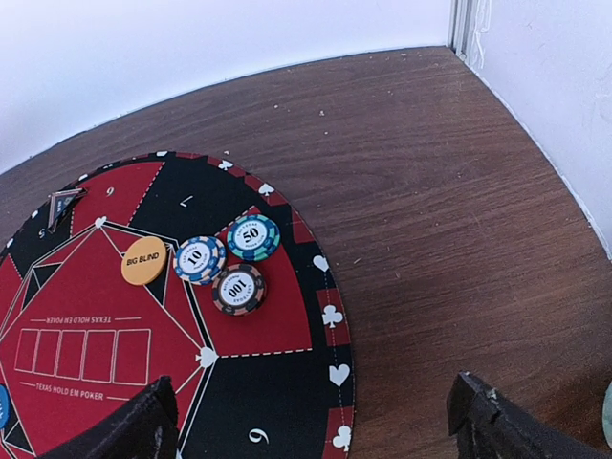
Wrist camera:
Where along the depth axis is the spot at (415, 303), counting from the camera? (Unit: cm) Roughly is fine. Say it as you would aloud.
Twenty-two centimetres
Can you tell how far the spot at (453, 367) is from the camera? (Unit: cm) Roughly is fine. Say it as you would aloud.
Nineteen centimetres
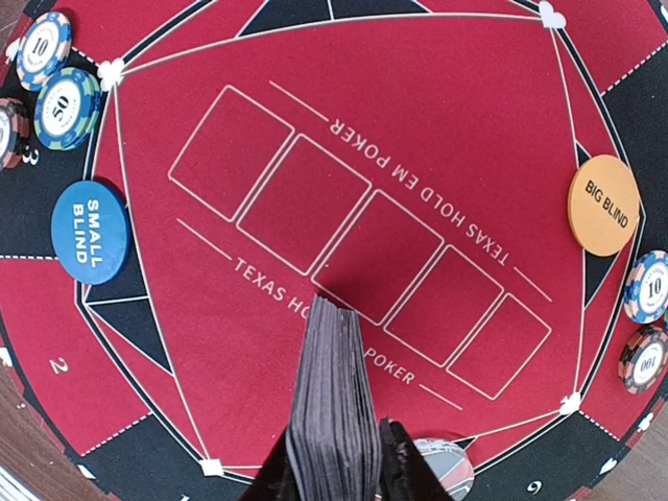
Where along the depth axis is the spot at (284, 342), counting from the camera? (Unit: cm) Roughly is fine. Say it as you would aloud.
Fifteen centimetres
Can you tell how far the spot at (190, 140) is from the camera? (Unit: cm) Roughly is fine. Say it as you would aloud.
Thirteen centimetres
